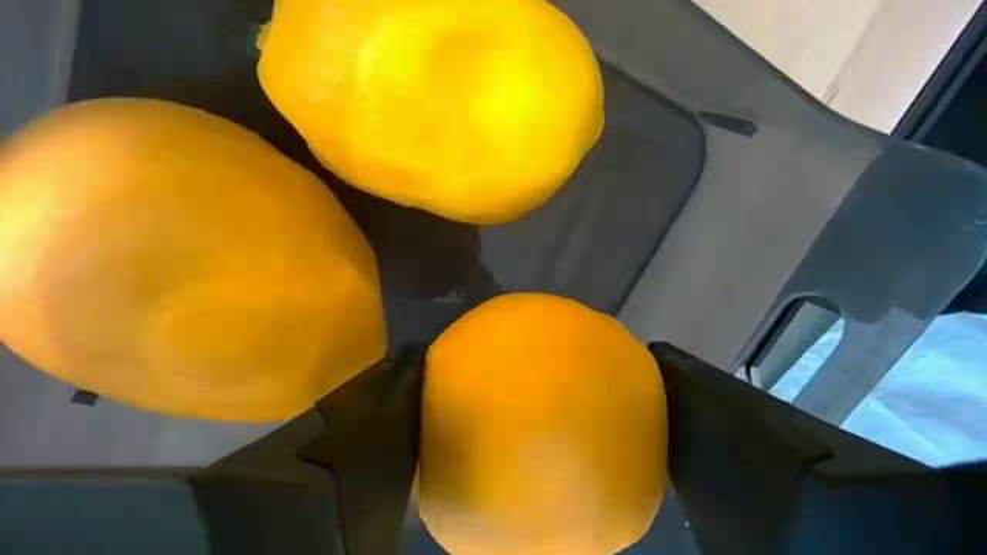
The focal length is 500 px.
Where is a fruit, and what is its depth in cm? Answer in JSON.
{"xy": [543, 477], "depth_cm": 8.0}
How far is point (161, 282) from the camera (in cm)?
7.9
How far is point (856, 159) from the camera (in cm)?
21.0
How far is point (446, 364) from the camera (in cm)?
9.0
